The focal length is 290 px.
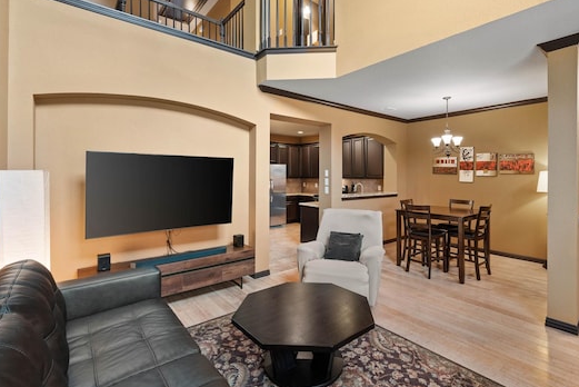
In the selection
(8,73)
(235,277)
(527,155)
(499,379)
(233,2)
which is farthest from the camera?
(233,2)

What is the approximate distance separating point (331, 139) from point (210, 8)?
14.4ft

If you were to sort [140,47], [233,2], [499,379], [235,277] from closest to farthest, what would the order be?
[499,379]
[140,47]
[235,277]
[233,2]

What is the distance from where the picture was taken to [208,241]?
3981 millimetres

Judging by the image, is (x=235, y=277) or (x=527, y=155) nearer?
(x=235, y=277)

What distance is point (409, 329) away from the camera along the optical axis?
267 centimetres

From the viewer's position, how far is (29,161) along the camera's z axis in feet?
8.92

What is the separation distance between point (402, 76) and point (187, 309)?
362cm

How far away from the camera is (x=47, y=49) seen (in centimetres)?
271

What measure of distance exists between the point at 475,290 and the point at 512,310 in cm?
53

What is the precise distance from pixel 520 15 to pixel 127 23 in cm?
356

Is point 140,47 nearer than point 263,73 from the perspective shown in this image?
Yes

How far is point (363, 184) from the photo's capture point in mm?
7408

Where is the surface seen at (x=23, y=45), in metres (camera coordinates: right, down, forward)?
(-2.21, -1.26, 2.62)

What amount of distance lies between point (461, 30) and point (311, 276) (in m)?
2.68

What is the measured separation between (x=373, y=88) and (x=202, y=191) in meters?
2.64

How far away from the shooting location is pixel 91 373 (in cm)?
159

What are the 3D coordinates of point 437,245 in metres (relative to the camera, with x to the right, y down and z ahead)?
(2.20, 0.76, 4.23)

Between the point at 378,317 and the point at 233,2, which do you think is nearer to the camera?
the point at 378,317

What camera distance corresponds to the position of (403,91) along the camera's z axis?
4.08m

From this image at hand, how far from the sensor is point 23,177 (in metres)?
2.32

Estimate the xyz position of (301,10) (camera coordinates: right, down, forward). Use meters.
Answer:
(0.17, -2.40, 3.74)

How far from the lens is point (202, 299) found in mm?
3535
